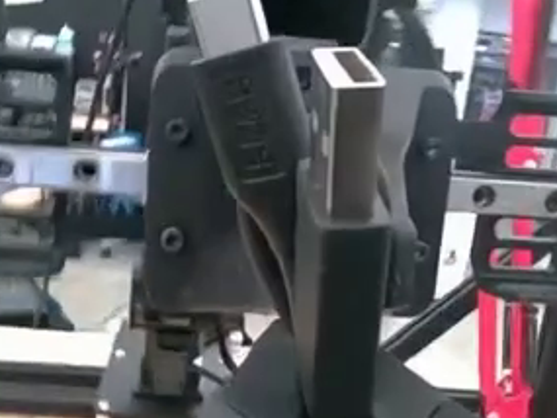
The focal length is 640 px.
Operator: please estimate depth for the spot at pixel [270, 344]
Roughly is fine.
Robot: 9 cm
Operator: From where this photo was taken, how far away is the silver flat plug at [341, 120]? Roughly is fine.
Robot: 7 cm
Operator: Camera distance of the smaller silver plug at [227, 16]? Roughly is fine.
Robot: 10 cm
